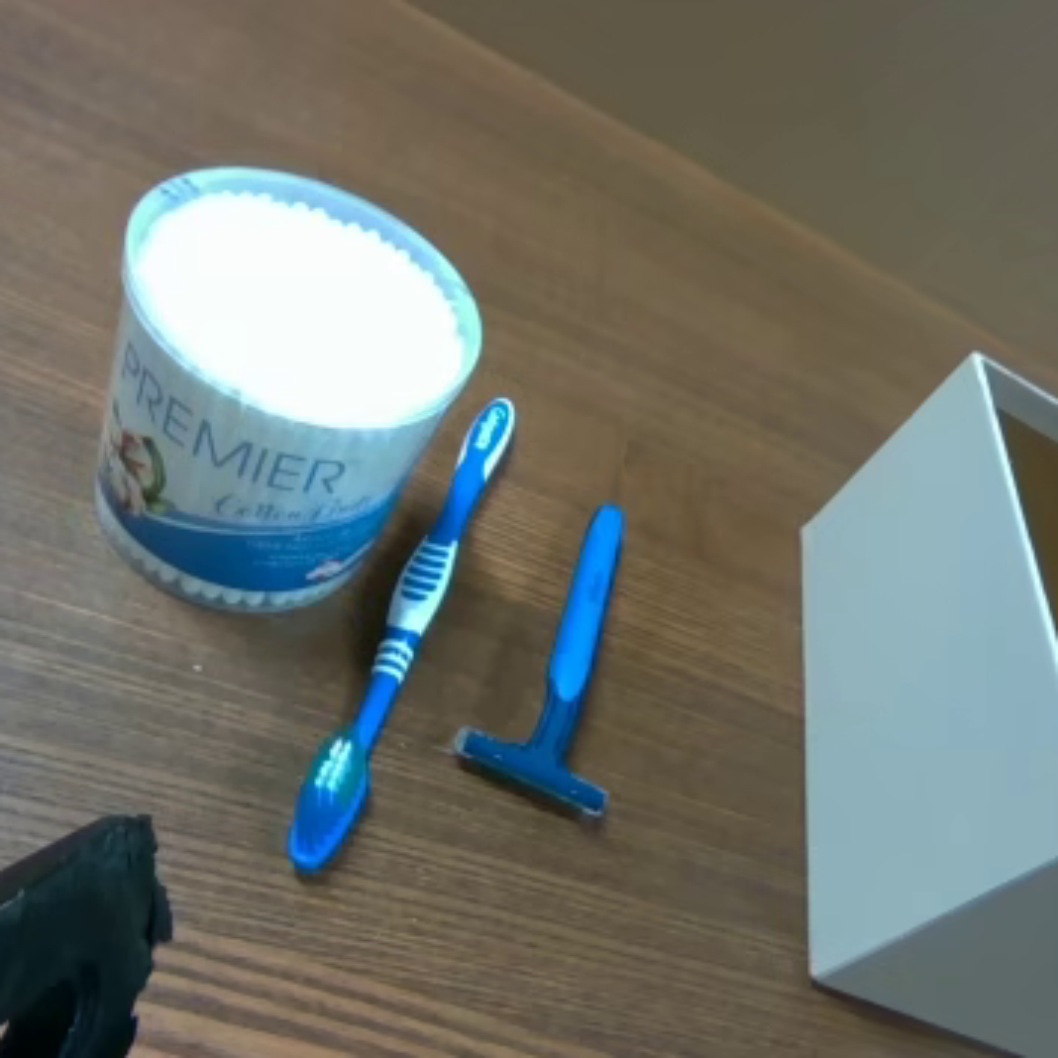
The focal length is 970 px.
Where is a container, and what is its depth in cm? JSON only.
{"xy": [248, 494], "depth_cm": 21.7}
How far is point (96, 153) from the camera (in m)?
0.334
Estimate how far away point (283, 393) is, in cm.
20.3
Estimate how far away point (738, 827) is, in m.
0.287
